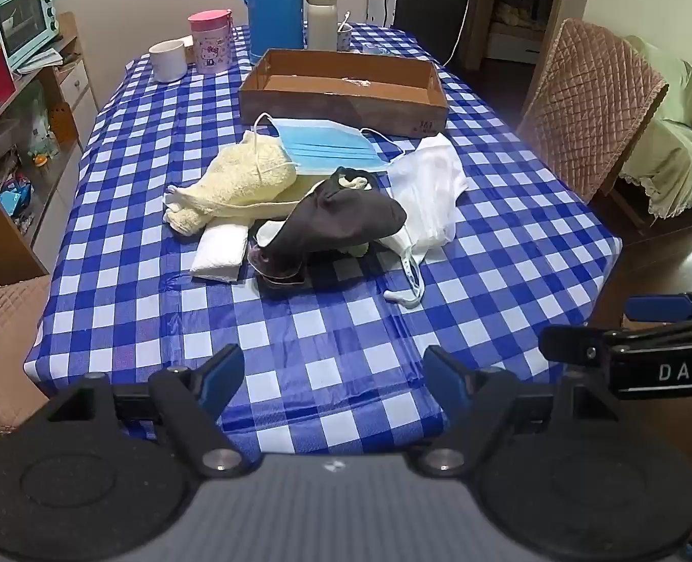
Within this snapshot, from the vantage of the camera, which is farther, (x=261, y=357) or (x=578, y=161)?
(x=578, y=161)

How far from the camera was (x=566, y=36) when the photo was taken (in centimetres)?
88.2

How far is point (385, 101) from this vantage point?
0.535 meters

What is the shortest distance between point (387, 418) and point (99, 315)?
1.044 ft

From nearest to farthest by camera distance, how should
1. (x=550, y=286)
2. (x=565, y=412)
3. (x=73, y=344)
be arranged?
1. (x=565, y=412)
2. (x=73, y=344)
3. (x=550, y=286)

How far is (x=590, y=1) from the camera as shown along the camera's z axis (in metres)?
1.325

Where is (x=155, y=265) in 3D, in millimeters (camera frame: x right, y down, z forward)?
(-218, -15, 399)

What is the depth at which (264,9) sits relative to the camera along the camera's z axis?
25.17 inches

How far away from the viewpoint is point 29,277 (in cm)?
81.1

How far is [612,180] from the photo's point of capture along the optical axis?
959 mm

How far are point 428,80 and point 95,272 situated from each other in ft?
2.266

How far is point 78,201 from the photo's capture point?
45.9 cm

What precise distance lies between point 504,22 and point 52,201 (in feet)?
11.766

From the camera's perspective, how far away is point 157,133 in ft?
1.857

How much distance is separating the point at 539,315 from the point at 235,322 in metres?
0.332

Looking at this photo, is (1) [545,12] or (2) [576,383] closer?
(2) [576,383]

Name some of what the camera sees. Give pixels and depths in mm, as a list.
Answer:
- cardboard box (345, 107): 548 mm

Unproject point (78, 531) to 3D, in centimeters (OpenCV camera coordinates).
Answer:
(-3.9, 3.8, 3.6)
